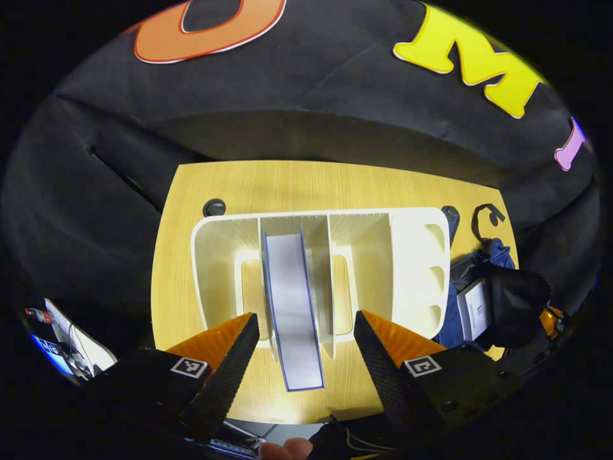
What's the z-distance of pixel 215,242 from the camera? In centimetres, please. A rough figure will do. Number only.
26
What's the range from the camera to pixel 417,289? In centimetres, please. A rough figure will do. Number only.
23
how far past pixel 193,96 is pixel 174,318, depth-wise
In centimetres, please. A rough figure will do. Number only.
6
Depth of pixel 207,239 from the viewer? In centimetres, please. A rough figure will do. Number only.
24
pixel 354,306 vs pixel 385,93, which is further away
pixel 354,306
